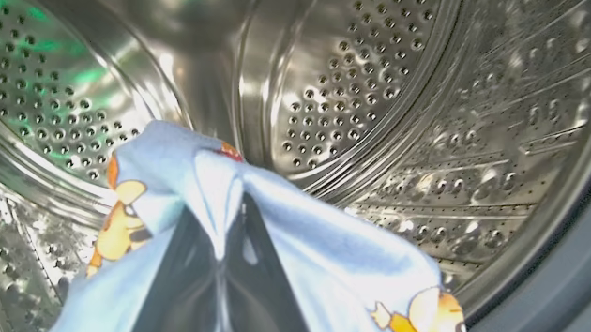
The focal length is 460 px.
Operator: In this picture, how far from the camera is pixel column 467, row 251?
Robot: 34.4 cm
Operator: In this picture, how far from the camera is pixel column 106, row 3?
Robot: 38.6 cm
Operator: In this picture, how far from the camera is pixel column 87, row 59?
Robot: 40.6 cm
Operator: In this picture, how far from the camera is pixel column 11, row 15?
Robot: 37.3 cm
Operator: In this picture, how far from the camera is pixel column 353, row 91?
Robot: 45.8 cm
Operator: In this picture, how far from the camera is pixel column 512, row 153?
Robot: 36.1 cm
